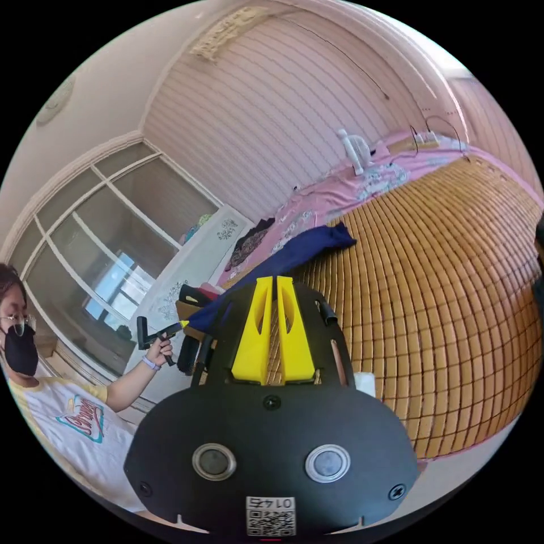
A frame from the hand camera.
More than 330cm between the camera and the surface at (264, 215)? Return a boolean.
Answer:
False
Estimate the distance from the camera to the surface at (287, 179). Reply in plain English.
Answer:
Close to 159cm.
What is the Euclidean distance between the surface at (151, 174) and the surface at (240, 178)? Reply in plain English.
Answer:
Approximately 130cm.
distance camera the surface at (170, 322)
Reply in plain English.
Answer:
About 118cm.
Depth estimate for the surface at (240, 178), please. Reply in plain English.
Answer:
171cm or so.
